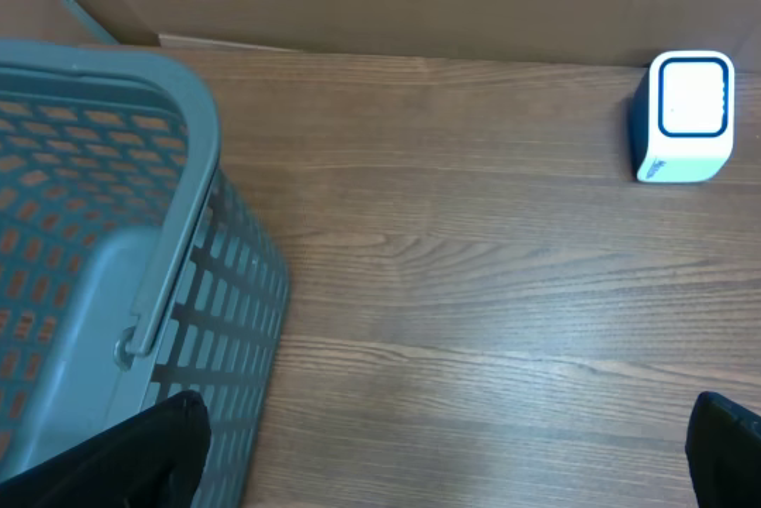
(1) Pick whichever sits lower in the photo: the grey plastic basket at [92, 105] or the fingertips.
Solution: The fingertips.
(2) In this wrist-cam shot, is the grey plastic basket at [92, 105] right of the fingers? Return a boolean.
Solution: False
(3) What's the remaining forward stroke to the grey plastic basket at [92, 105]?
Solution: ~10.1 inches.
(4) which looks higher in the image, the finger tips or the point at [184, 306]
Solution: The point at [184, 306].
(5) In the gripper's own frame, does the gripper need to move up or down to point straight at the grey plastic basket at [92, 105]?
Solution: Up.
